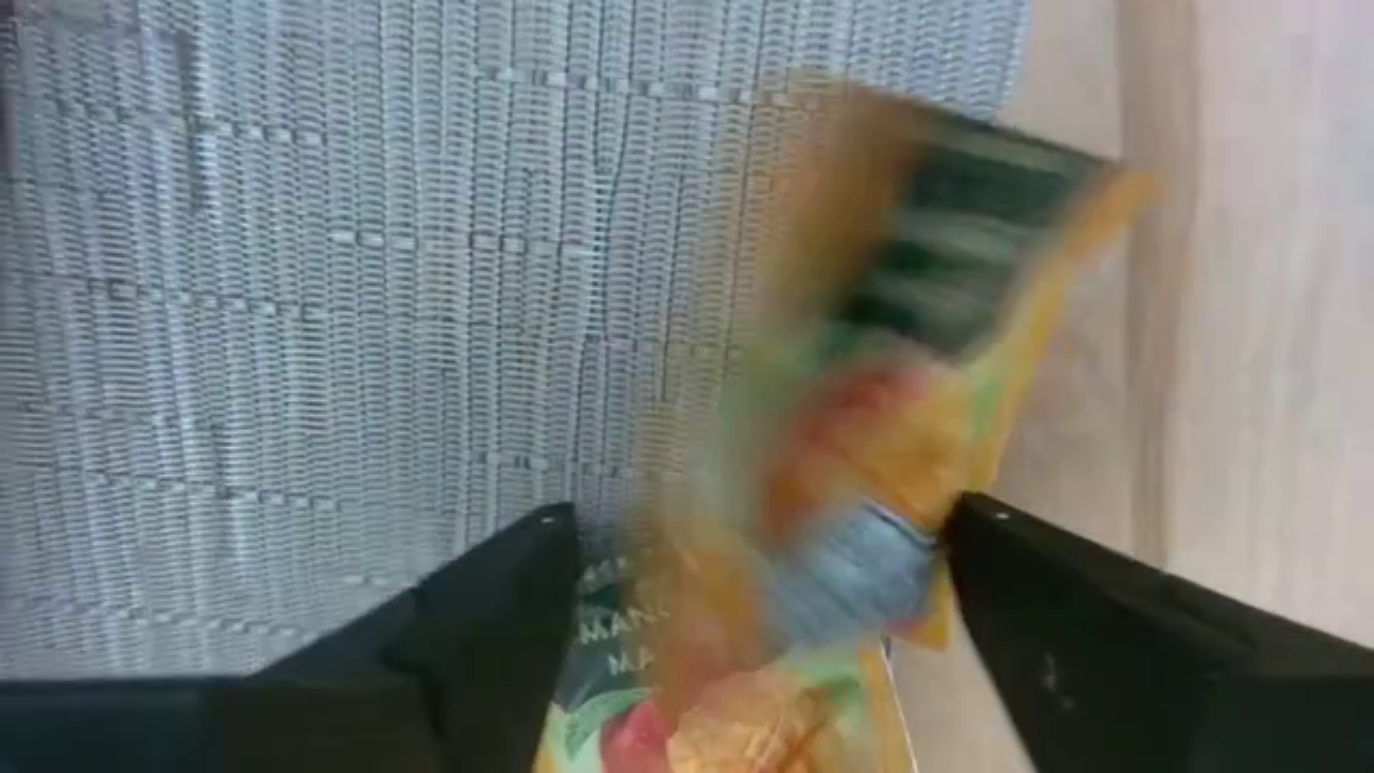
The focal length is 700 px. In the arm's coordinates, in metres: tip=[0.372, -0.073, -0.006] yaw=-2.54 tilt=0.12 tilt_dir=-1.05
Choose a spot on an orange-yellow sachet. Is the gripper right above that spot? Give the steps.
Orange-yellow sachet: at (861, 430)
Going straight down, the gripper lands at: (756, 514)
Error right in the image ≈ 0.012 m
Error up in the image ≈ 0.019 m
Image right, in the arm's axes = (cos(yaw), sin(yaw)) = (cos(-2.54), sin(-2.54)) = (-0.824, -0.566)
Image up, in the arm's axes = (-sin(yaw), cos(yaw)) = (0.566, -0.824)
Move = error right * image right + error up * image up = 0.012 * (-0.824, -0.566) + 0.019 * (0.566, -0.824) = (0.001, -0.022) m
New position = tip + move = (0.372, -0.073) + (0.001, -0.022) = (0.373, -0.095) m
Distance to move = sqrt(0.001^2 + (-0.022)^2) = 0.022 m
Lined up (within 0.02 m)? 0.022 >= 0.02, so no
